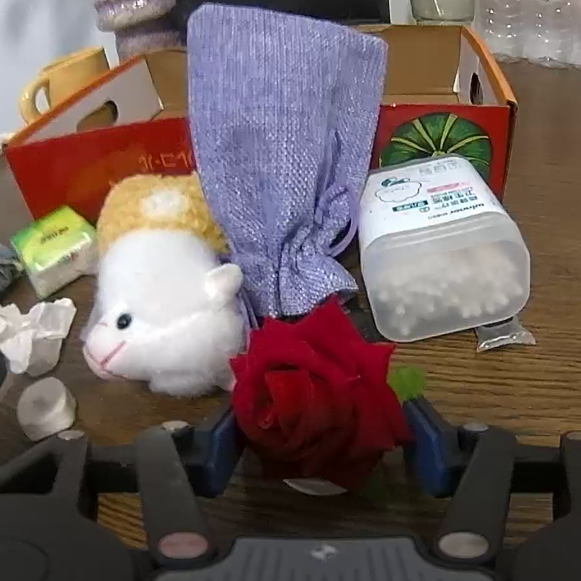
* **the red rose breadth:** 4.1 cm
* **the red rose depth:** 11.7 cm
